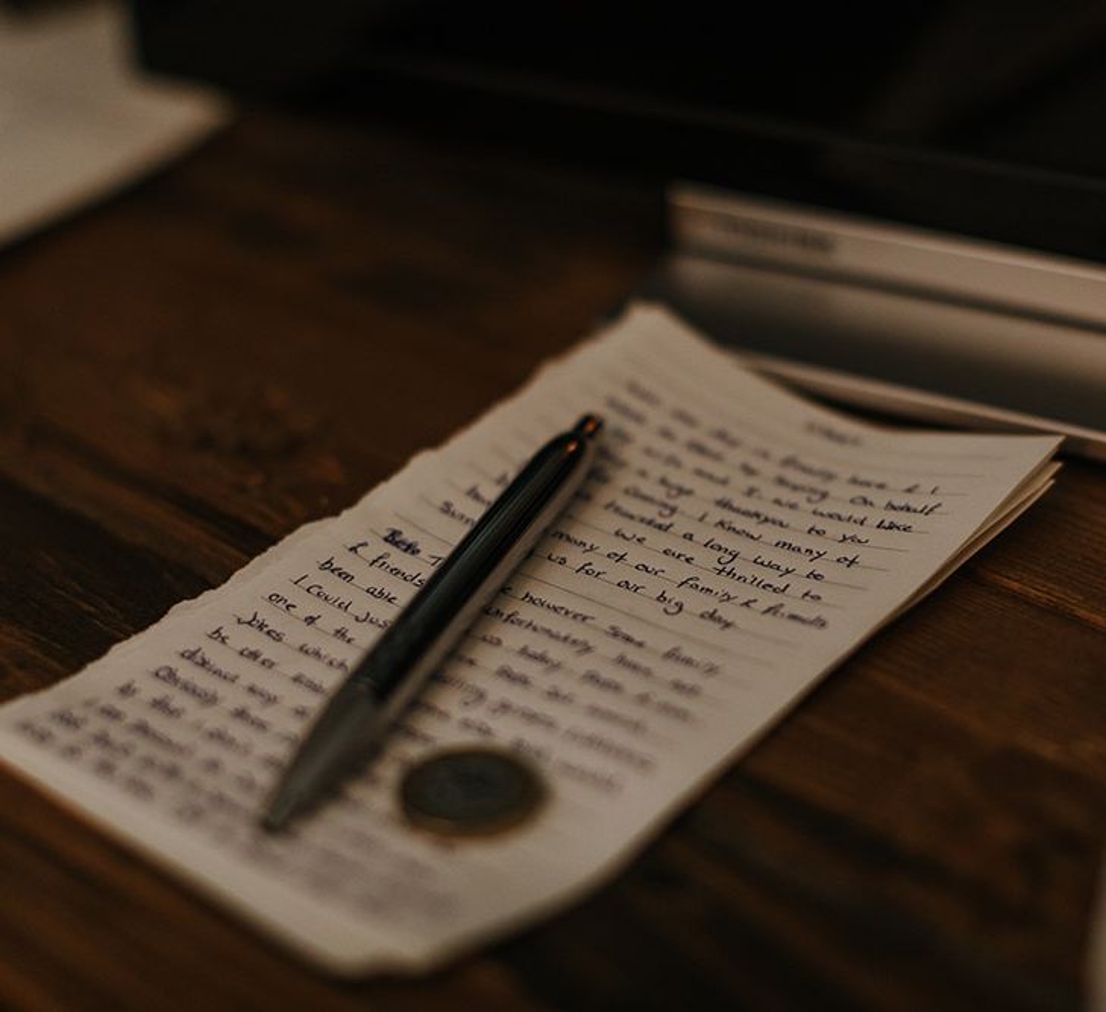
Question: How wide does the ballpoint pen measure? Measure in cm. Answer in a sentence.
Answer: The ballpoint pen measures 1.1 cm across.

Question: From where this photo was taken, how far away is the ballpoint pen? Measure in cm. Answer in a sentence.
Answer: Along the camera's viewing axis, the ballpoint pen is 41.2 cm out.

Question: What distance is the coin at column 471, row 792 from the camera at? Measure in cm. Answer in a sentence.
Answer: The coin at column 471, row 792 sits 38.4 cm from the camera.

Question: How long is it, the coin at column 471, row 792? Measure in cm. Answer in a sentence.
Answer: A ruler laid along the coin at column 471, row 792 would read about 2.8 cm.

